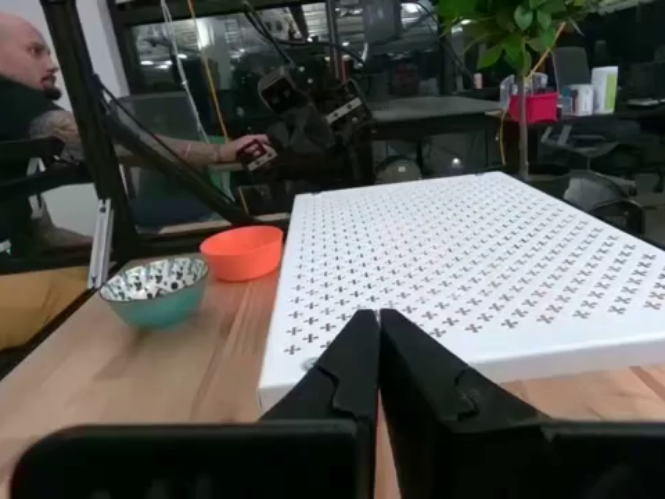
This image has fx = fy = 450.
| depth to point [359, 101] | 0.579 m |
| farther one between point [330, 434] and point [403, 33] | point [403, 33] |
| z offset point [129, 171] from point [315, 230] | 0.458 m |
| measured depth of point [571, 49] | 2.441 m |
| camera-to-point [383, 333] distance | 0.089 m |
